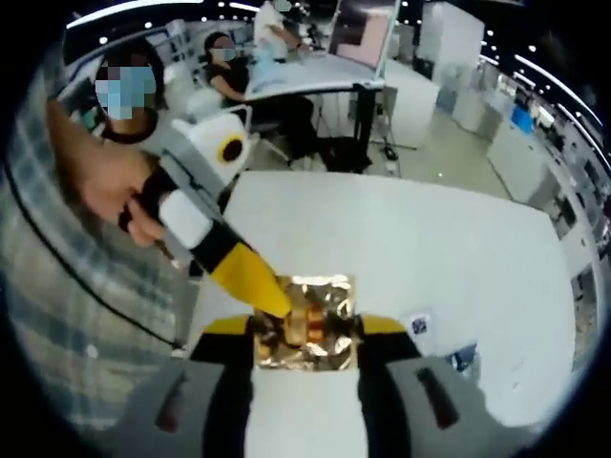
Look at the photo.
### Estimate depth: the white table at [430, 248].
That's 30 centimeters.

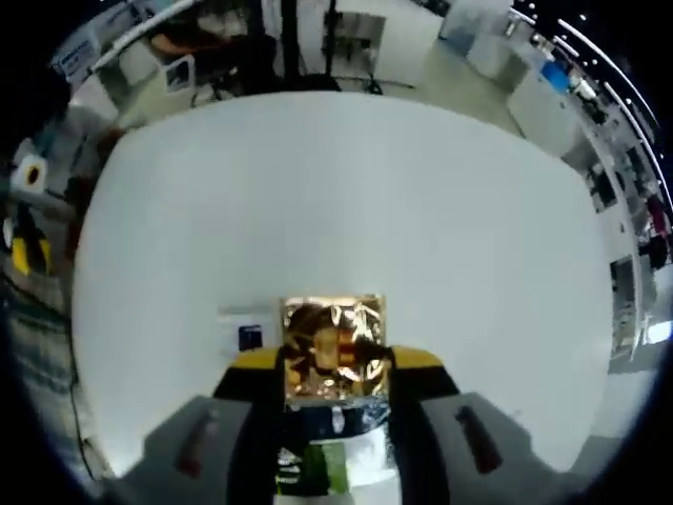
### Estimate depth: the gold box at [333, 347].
That's 11 centimeters.

